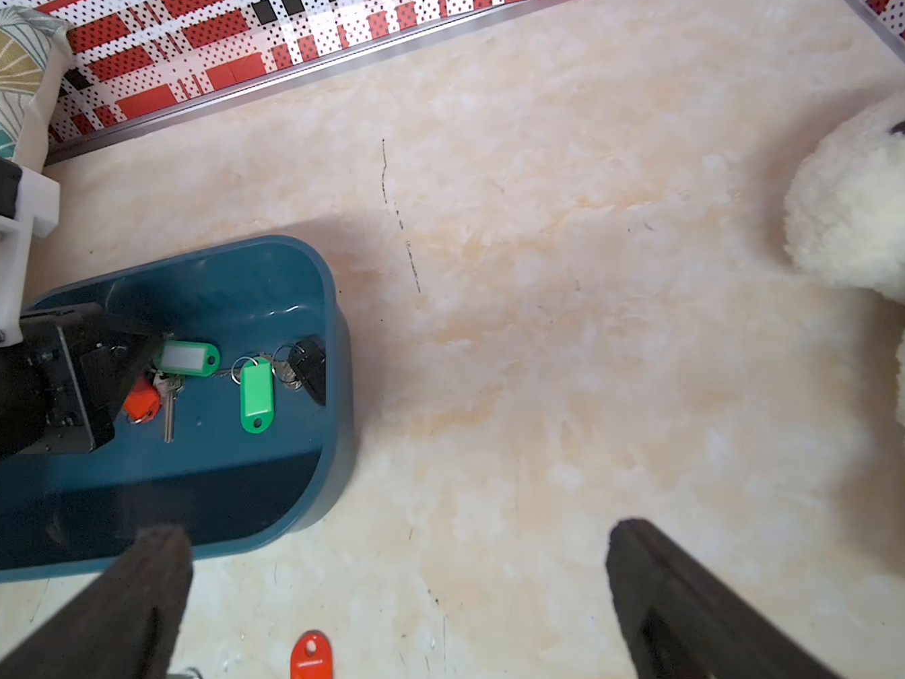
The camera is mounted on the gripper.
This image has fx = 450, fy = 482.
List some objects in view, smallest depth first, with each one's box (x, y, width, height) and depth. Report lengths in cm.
- black car key: [287, 336, 39, 70]; 30.8 cm
- green key tag: [240, 360, 35, 74]; 31.0 cm

